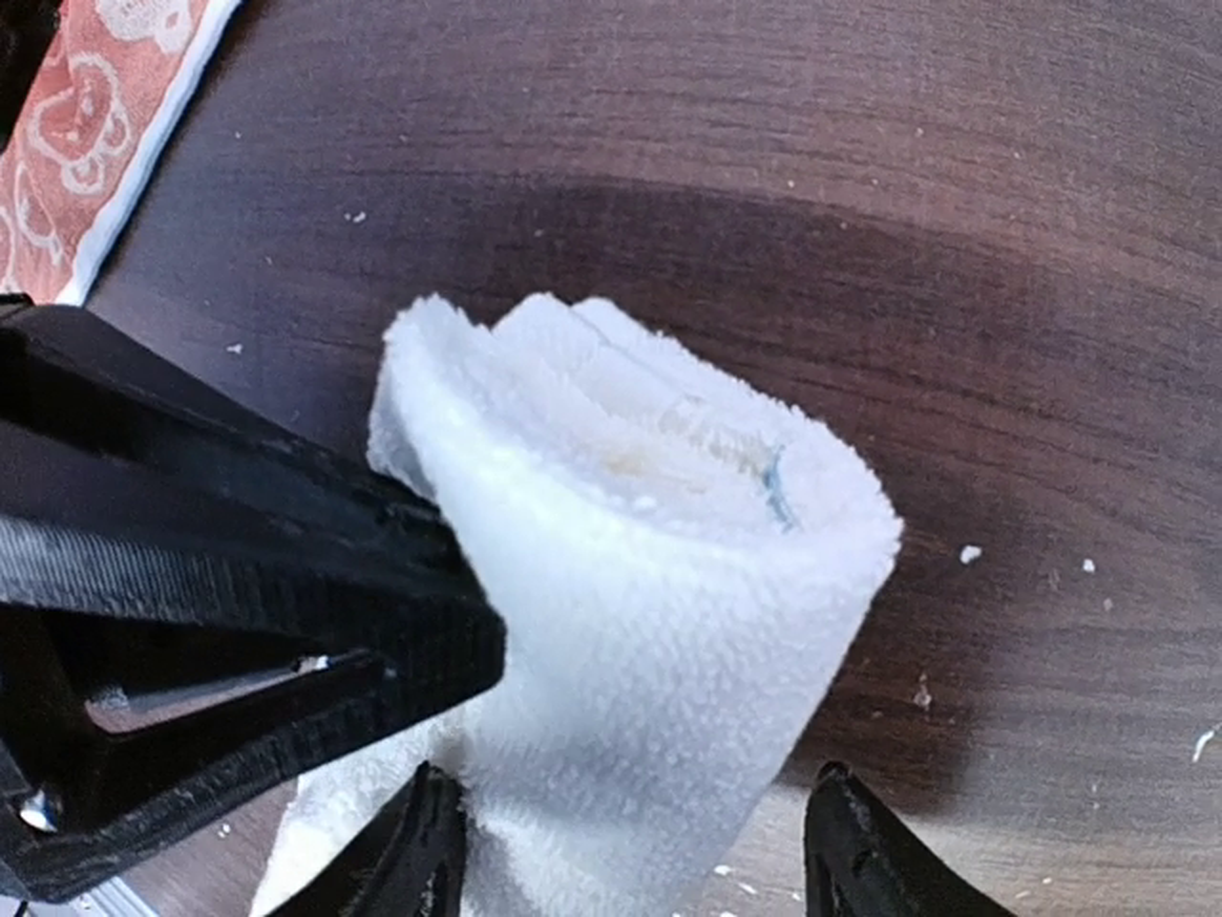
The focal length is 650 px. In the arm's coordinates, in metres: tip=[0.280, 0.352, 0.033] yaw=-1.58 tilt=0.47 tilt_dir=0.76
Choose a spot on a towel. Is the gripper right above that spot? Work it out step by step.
Towel: at (676, 539)
Spot straight below the gripper: (631, 801)
Gap right in the picture ≈ 0.014 m
Gap up in the picture ≈ 0.048 m
Picture right, in the arm's axes = (cos(yaw), sin(yaw)) = (cos(-1.58), sin(-1.58)) = (-0.009, -1.000)
Picture up, in the arm's axes = (-sin(yaw), cos(yaw)) = (1.000, -0.009)
Move = gap right * picture right + gap up * picture up = 0.014 * (-0.009, -1.000) + 0.048 * (1.000, -0.009) = (0.048, -0.014) m
Goal = tip + move = (0.280, 0.352) + (0.048, -0.014) = (0.328, 0.338) m
Length of the move = sqrt(0.048^2 + (-0.014)^2) = 0.050 m
Lined up (within 0.02 m)? 0.050 >= 0.02, so no
